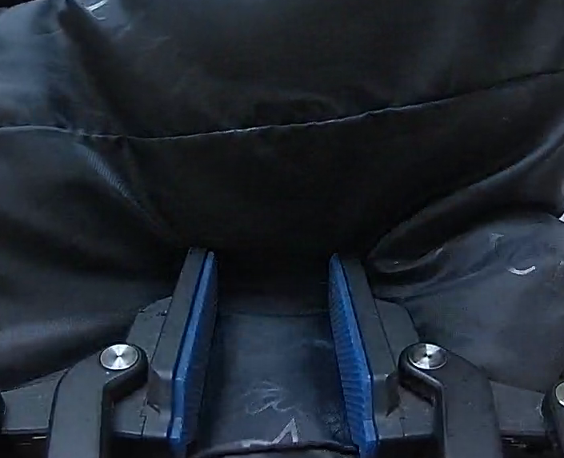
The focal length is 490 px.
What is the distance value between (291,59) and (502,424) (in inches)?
3.09

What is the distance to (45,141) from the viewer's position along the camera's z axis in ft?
0.327

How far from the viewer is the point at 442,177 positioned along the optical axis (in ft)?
0.356

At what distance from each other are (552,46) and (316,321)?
86 millimetres

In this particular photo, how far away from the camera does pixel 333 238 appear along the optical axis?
115 millimetres

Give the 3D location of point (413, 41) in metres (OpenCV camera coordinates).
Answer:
(0.028, -0.038, 0.096)

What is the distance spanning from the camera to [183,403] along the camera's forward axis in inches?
2.93

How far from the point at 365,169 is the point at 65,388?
0.241 feet

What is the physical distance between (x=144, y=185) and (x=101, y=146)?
0.042 feet

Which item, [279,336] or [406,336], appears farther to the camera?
[279,336]

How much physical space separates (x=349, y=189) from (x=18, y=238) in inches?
3.01

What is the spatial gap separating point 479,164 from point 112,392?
9.0 centimetres

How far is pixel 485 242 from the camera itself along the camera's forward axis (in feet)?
0.359

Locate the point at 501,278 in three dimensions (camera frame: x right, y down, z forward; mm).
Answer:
(49, 13, 104)

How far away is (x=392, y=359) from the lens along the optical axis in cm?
8.2

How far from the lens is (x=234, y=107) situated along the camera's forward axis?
0.099 m

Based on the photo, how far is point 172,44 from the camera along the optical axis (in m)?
0.096

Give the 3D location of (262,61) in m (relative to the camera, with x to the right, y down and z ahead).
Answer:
(-0.004, -0.034, 0.096)

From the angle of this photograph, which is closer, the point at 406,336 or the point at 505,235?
the point at 406,336

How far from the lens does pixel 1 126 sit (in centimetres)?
10.0
